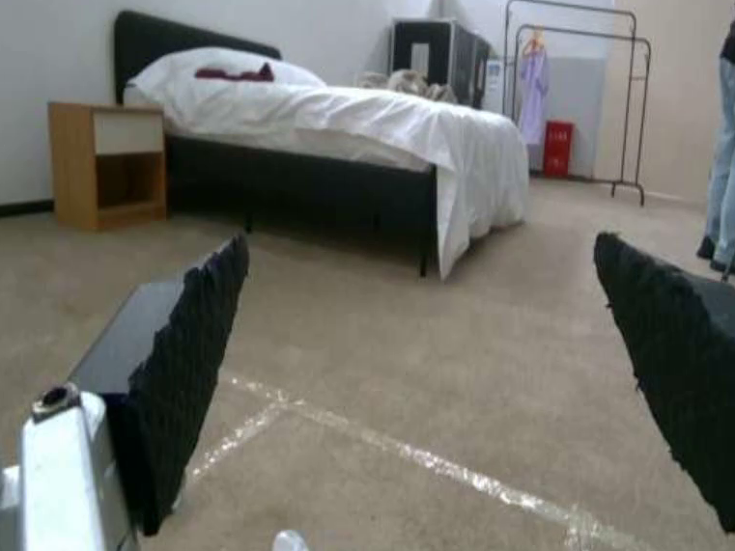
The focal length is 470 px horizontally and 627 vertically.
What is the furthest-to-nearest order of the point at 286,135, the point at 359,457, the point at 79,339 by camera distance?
the point at 286,135 > the point at 79,339 > the point at 359,457

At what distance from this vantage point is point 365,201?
80.97 inches

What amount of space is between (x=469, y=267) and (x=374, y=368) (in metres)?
1.019

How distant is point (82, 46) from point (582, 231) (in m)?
3.071

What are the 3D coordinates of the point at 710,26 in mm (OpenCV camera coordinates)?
(3678, -2004, 4830)

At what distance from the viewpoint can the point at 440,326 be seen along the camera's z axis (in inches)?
59.58

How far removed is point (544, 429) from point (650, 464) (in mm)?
213

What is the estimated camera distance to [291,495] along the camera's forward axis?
2.715 feet

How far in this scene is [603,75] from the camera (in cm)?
561.1

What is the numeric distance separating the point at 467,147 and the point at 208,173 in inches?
52.60

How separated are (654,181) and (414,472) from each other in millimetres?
5599

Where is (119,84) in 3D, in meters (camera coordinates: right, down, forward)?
(-1.426, -0.827, 2.720)

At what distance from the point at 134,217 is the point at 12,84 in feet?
2.372

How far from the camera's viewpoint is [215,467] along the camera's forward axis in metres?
0.880

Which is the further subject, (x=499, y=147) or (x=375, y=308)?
(x=499, y=147)

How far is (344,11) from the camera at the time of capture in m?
4.717

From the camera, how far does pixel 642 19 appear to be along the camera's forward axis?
5155mm

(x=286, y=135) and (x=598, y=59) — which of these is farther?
(x=598, y=59)

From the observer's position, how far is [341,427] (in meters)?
1.013

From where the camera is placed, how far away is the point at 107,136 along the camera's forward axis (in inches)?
85.67

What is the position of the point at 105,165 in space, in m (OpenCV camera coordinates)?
(-1.292, -0.410, 2.349)

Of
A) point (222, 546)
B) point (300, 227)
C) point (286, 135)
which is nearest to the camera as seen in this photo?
point (222, 546)
